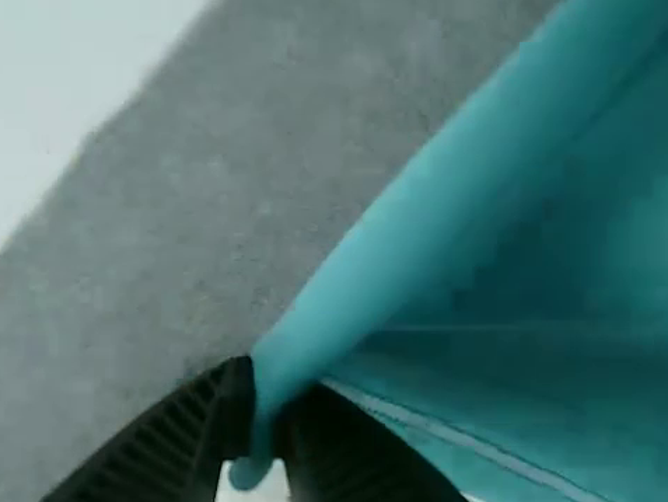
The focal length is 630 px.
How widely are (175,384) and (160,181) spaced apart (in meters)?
0.152

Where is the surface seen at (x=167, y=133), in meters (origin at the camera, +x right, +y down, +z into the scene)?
(-0.125, -0.088, 0.470)

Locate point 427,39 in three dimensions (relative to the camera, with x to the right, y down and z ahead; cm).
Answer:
(5.5, -12.5, 38.5)

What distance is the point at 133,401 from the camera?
1.354 feet

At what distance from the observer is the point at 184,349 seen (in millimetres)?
405

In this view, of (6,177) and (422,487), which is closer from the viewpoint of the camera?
(422,487)

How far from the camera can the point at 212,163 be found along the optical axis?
44.0cm

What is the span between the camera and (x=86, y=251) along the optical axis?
18.76 inches

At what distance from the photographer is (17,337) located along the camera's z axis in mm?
488

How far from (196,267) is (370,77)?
0.544ft

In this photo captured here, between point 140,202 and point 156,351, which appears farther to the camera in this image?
point 140,202

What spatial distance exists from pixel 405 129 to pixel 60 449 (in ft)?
1.047

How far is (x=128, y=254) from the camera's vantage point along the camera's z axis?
1.489 feet

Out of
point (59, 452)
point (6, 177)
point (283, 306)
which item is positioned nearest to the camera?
point (283, 306)

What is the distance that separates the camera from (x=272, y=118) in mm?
427

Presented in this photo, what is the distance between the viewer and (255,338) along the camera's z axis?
0.382 meters

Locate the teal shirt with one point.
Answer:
(520, 282)

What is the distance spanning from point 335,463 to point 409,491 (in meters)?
0.014
